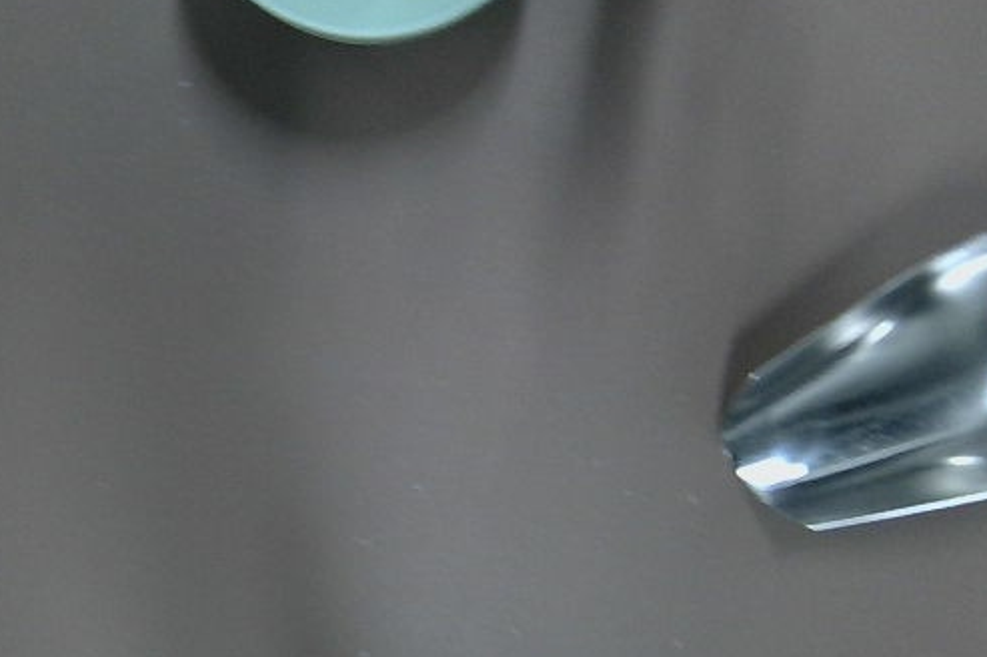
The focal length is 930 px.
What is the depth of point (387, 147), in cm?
37.1
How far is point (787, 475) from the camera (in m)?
0.373
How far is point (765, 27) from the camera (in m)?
0.364
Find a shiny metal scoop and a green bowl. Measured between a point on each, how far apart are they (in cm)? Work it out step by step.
Shiny metal scoop: at (879, 417), depth ≈ 35.9 cm
Green bowl: at (337, 7), depth ≈ 34.7 cm
Offset across the image ≈ 26.0 cm
Depth offset = 35.9 − 34.7 = 1.2 cm
Straight-line distance = √(offset across the image² + depth offset²) = √(26.0² + 1.2²) = 26.0 cm
